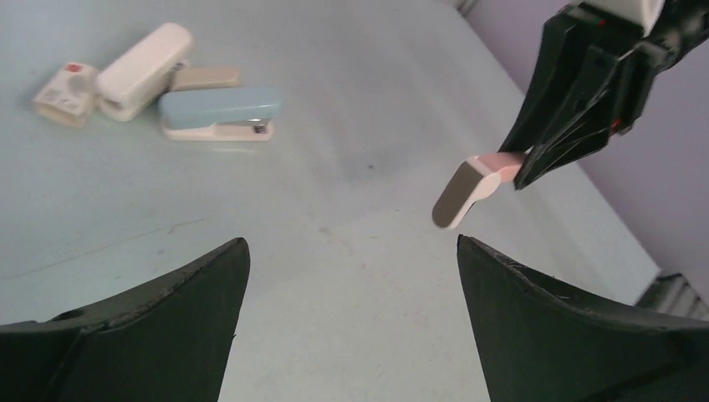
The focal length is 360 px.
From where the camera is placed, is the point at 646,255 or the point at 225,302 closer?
the point at 225,302

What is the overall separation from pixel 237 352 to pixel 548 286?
24.1 centimetres

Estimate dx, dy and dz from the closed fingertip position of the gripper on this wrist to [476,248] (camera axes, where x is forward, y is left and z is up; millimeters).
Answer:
(-22, -44, 1)

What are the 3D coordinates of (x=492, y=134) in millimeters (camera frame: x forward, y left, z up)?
(613, -232, 116)

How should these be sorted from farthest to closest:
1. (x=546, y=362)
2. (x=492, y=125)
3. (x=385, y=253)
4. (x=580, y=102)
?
(x=492, y=125) > (x=385, y=253) > (x=580, y=102) > (x=546, y=362)

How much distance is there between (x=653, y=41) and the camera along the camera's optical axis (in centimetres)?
24.2

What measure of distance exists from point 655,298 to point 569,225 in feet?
0.639

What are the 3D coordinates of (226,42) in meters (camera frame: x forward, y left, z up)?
(0.430, 0.157, 0.192)

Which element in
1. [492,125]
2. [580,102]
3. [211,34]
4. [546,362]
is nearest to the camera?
[546,362]

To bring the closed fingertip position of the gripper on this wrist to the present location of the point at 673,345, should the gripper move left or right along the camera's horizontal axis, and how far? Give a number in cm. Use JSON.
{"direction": "right", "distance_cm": 4.5}

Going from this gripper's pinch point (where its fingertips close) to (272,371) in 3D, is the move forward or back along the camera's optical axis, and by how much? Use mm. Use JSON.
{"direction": "forward", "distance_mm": 122}

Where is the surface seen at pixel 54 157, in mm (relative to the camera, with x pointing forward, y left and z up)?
(277, 235, 34)

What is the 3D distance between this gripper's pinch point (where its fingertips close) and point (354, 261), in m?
0.210

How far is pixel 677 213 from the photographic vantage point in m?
0.657

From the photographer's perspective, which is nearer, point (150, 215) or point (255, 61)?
point (150, 215)

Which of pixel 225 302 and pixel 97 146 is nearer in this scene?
pixel 225 302

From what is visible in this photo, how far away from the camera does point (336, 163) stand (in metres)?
0.411

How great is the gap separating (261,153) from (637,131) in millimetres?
704

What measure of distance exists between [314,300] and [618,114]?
0.943ft

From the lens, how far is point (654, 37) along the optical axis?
0.809 ft

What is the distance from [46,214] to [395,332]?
0.295m

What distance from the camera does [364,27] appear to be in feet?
1.965

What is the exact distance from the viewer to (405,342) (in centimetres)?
33.6

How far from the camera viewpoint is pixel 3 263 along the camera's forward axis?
0.231 m

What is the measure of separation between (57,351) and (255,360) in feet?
0.781

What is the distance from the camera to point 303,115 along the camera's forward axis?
42.8 centimetres

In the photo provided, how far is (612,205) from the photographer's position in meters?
0.731
